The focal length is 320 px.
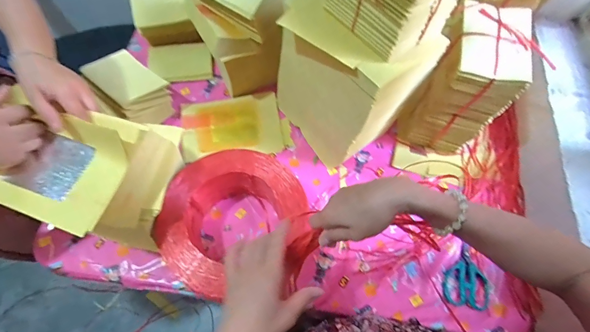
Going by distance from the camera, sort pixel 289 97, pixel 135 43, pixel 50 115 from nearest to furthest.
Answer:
pixel 50 115
pixel 289 97
pixel 135 43

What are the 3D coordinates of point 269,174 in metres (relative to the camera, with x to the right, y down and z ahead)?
(-0.049, 0.017, 0.613)

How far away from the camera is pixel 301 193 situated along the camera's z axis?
0.60 meters

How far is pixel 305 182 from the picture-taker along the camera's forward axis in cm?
73.2

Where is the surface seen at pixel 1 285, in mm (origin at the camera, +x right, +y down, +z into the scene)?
(-1144, 468, 1264)

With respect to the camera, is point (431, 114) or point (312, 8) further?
point (431, 114)

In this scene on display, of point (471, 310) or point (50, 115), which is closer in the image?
point (50, 115)

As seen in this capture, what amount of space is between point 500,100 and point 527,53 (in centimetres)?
8.9

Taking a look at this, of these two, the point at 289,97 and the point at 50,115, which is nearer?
the point at 50,115

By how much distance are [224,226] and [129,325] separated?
0.90 m

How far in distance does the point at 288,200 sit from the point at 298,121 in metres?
0.24

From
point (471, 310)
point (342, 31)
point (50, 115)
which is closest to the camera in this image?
point (50, 115)

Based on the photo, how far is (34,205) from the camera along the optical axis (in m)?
0.44

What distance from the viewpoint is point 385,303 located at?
24.30 inches

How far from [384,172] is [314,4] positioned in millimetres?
386

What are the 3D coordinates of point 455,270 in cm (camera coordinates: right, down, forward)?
(31.6, 20.5, 63.9)

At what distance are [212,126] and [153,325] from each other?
0.92 meters

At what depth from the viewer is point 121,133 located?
474 millimetres

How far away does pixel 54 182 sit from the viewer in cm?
46.0

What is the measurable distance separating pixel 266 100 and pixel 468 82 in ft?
1.48

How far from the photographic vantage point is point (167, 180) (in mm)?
579

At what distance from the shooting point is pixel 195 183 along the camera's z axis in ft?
1.95

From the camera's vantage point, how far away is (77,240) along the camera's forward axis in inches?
25.74
